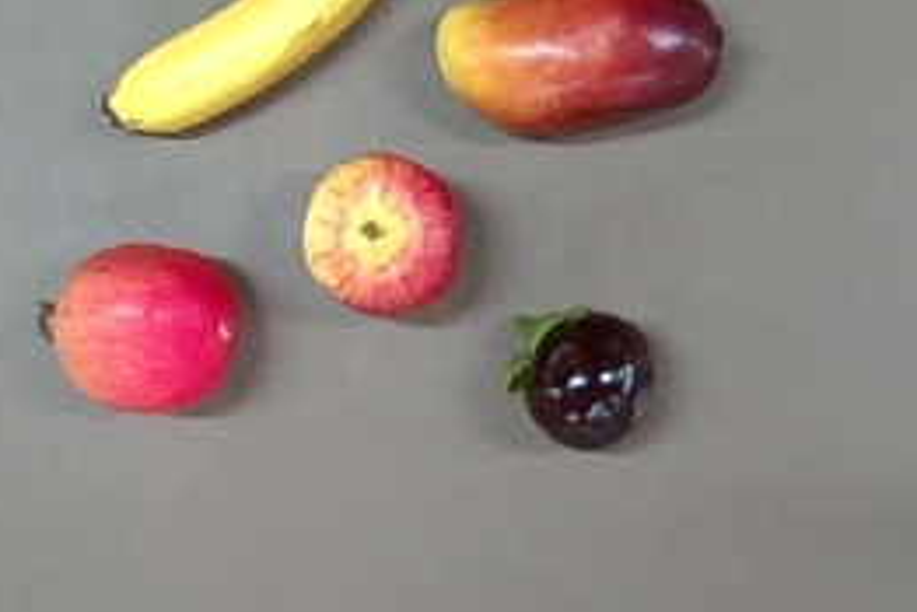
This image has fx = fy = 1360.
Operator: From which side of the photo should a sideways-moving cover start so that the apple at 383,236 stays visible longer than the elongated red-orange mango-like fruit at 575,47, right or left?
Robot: right
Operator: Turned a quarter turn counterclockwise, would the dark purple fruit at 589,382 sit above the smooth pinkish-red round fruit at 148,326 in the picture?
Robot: yes
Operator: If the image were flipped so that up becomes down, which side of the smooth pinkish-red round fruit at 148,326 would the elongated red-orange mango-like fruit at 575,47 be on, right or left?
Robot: right
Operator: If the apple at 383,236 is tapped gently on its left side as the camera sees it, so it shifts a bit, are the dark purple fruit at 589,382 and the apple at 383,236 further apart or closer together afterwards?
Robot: closer together
